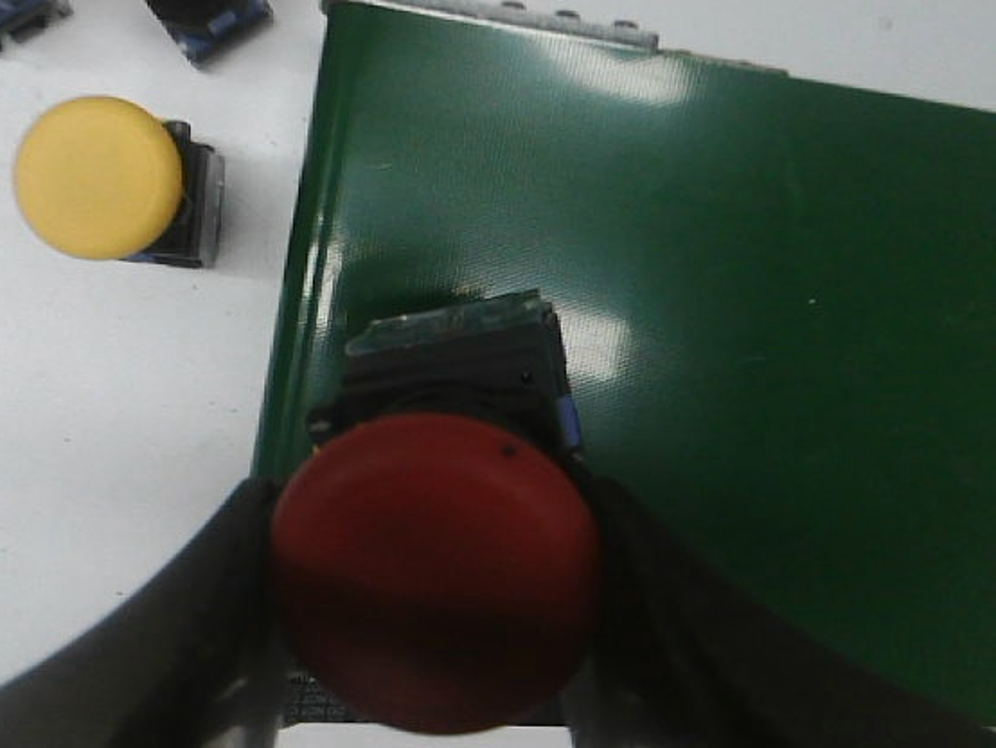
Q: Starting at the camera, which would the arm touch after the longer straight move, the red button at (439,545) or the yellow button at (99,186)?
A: The yellow button.
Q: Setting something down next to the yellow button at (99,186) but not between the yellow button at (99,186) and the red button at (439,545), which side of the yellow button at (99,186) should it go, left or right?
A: Left.
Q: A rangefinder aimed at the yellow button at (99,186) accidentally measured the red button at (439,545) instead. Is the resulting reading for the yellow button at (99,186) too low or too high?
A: Too low.
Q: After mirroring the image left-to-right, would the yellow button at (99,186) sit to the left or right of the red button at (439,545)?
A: Right.
